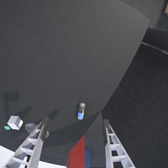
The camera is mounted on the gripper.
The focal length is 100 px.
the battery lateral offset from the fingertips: right: 5 mm
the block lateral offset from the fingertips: left: 211 mm
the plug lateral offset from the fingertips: left: 319 mm
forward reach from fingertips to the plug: 77 mm
